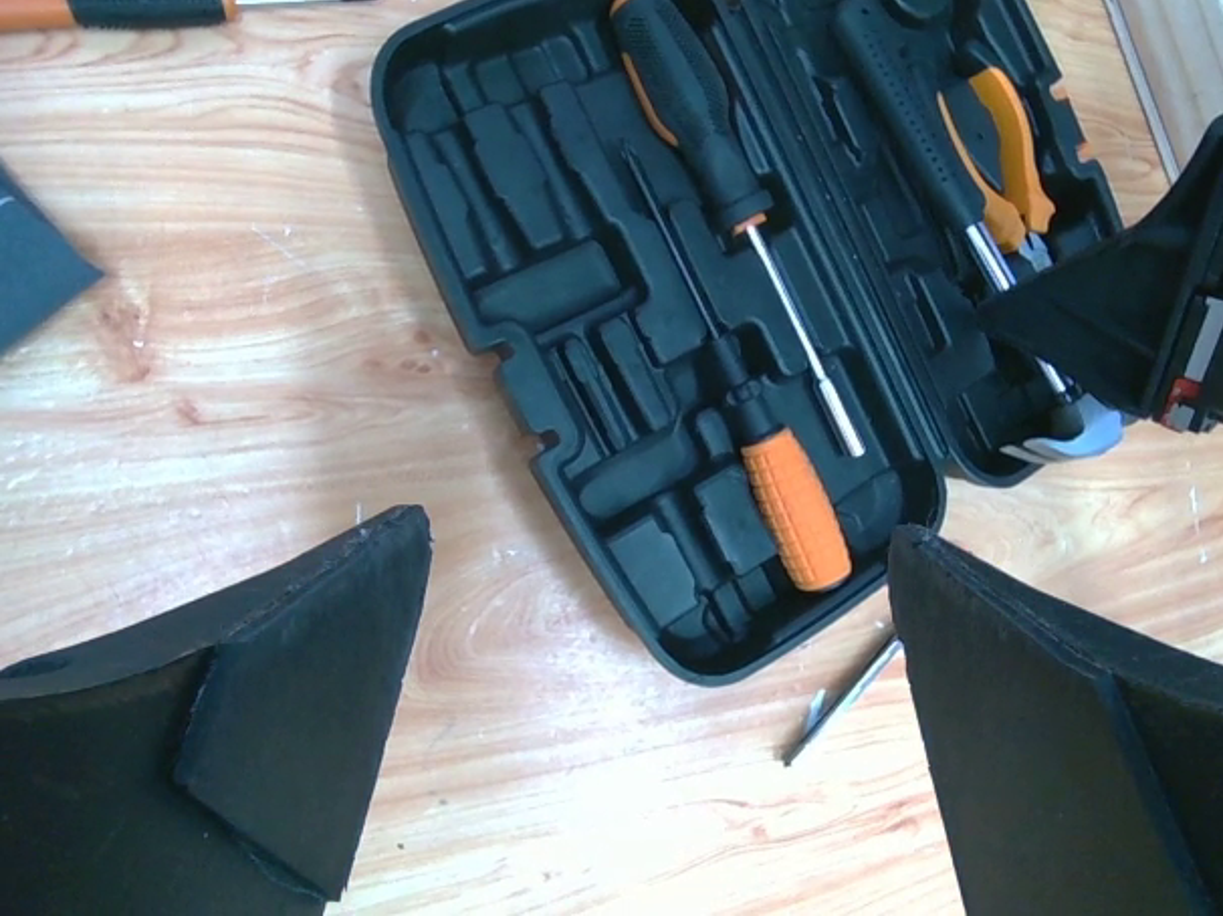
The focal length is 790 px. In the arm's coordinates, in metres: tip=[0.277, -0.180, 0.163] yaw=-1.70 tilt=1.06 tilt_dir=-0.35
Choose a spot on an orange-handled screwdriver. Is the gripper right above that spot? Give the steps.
Orange-handled screwdriver: at (788, 487)
Spot straight below the gripper: (508, 540)
Offset right in the picture: about 0.098 m
Offset up in the picture: about 0.023 m
Picture right, in the arm's axes = (cos(yaw), sin(yaw)) = (cos(-1.70), sin(-1.70)) = (-0.129, -0.992)
Picture up, in the arm's axes = (-sin(yaw), cos(yaw)) = (0.992, -0.129)
Move = offset right * picture right + offset up * picture up = 0.098 * (-0.129, -0.992) + 0.023 * (0.992, -0.129) = (0.010, -0.100) m
Target = tip + move = (0.277, -0.180) + (0.010, -0.100) = (0.287, -0.280) m
Distance to move = sqrt(0.010^2 + (-0.100)^2) = 0.100 m
Lined up (within 0.02 m)? 0.100 >= 0.02, so no
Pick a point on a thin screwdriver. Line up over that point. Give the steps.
Thin screwdriver: at (679, 87)
Spot straight below the gripper: (508, 540)
Offset right in the picture: about 0.047 m
Offset up in the picture: about 0.166 m
Picture right, in the arm's axes = (cos(yaw), sin(yaw)) = (cos(-1.70), sin(-1.70)) = (-0.129, -0.992)
Picture up, in the arm's axes = (-sin(yaw), cos(yaw)) = (0.992, -0.129)
Move = offset right * picture right + offset up * picture up = 0.047 * (-0.129, -0.992) + 0.166 * (0.992, -0.129) = (0.159, -0.068) m
Target = tip + move = (0.277, -0.180) + (0.159, -0.068) = (0.436, -0.248) m
Distance to move = sqrt(0.159^2 + (-0.068)^2) = 0.173 m
Lined up before the move (within 0.02 m)? 0.173 >= 0.02, so no
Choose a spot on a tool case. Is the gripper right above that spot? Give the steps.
Tool case: at (505, 103)
Spot straight below the gripper: (508, 540)
Offset right in the picture: about -0.014 m
Offset up in the picture: about 0.155 m
Picture right, in the arm's axes = (cos(yaw), sin(yaw)) = (cos(-1.70), sin(-1.70)) = (-0.129, -0.992)
Picture up, in the arm's axes = (-sin(yaw), cos(yaw)) = (0.992, -0.129)
Move = offset right * picture right + offset up * picture up = -0.014 * (-0.129, -0.992) + 0.155 * (0.992, -0.129) = (0.156, -0.006) m
Target = tip + move = (0.277, -0.180) + (0.156, -0.006) = (0.433, -0.186) m
Distance to move = sqrt(0.156^2 + (-0.006)^2) = 0.156 m
Lined up (within 0.02 m)? 0.156 >= 0.02, so no
